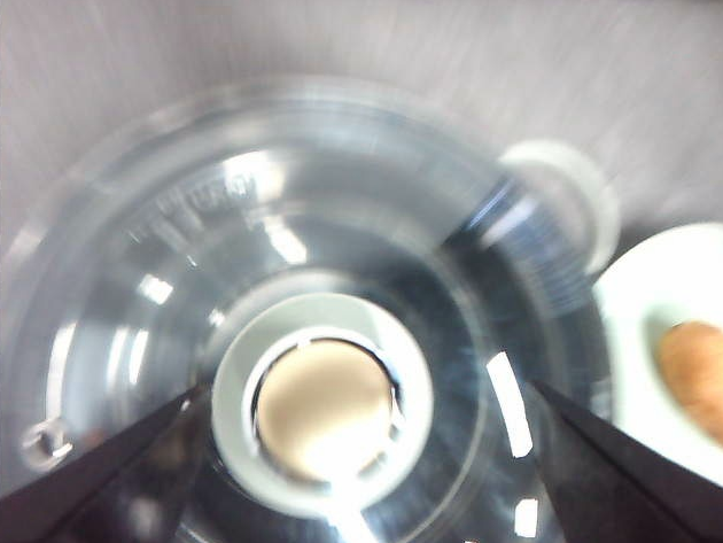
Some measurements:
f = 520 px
**Question:** By what amount is the surface at (222, 338) deeper than the surface at (352, 144) in cm?
**Answer:** 8

**Question:** The surface at (676, 501) — depth in cm?
**Answer:** 8

**Question:** What's the z-distance of the surface at (165, 305) from the camera in cm?
**Answer:** 27

